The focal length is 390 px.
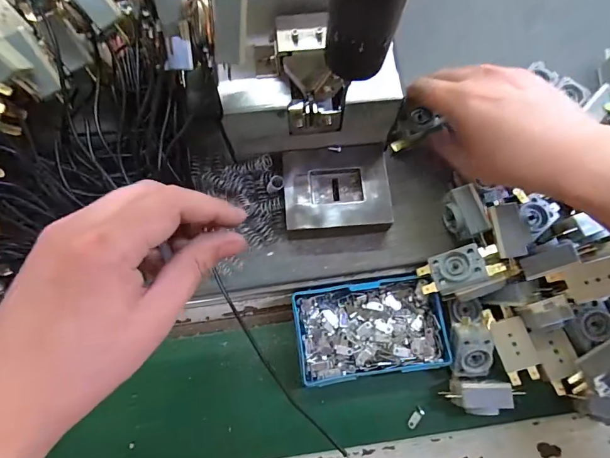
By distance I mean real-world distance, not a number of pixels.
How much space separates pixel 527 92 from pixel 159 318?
0.239 metres

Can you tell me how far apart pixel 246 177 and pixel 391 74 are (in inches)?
5.31

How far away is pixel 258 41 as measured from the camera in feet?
0.876

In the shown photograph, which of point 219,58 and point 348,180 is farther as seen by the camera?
point 348,180

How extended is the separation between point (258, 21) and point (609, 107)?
0.282 meters

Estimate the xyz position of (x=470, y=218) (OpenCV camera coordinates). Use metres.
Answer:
(0.123, -0.008, 0.287)

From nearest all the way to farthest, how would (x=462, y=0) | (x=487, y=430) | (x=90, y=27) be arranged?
(x=90, y=27), (x=487, y=430), (x=462, y=0)

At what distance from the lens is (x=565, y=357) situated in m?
0.293

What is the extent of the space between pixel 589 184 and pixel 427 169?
12.9 centimetres

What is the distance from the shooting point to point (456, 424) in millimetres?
299

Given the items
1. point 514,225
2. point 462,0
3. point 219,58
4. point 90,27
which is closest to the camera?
point 219,58

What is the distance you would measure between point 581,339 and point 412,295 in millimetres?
124

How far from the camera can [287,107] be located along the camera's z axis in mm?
256

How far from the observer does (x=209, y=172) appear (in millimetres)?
321

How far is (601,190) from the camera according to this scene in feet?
0.689

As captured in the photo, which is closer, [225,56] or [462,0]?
[225,56]

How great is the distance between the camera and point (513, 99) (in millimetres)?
230

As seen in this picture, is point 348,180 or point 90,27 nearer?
point 90,27

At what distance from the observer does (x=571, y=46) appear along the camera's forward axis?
0.347m

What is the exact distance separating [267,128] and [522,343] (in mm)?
252

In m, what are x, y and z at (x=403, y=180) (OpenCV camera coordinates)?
(0.084, -0.042, 0.330)

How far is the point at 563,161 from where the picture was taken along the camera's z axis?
8.55 inches

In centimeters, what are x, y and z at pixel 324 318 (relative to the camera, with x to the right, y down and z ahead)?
(1.5, 7.2, 31.2)
